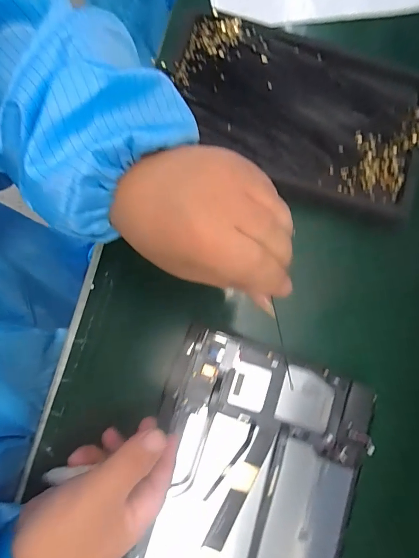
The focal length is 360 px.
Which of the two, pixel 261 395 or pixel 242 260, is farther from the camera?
pixel 261 395

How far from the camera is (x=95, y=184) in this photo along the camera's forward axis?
0.608 feet

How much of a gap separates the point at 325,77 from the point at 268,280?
0.874ft

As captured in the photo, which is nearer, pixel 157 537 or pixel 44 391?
pixel 157 537

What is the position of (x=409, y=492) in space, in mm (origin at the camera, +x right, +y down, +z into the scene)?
(313, 340, 553)

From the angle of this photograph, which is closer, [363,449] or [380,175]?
[363,449]

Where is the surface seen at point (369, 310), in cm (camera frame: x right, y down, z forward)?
(29.9, 6.6, 69.1)

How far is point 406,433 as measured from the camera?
0.61 m

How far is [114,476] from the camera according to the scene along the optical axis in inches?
7.88

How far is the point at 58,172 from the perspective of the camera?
6.99 inches

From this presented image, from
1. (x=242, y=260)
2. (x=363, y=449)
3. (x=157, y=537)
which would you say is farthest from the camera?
(x=363, y=449)

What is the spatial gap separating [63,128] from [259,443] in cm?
24.6

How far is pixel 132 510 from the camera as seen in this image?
0.655 ft

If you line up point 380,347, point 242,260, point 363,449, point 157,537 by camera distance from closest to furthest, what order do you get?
point 242,260
point 157,537
point 363,449
point 380,347

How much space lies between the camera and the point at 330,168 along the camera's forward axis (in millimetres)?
351

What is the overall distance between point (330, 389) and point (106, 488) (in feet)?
0.60

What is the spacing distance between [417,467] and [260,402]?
0.47 meters

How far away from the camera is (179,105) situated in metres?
0.21

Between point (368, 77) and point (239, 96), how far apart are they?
12.9cm

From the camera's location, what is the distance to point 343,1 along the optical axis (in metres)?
0.49

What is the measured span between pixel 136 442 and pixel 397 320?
24.22 inches

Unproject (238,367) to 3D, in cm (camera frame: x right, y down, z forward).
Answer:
(2.2, 7.2, 27.9)

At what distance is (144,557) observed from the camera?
0.24 metres
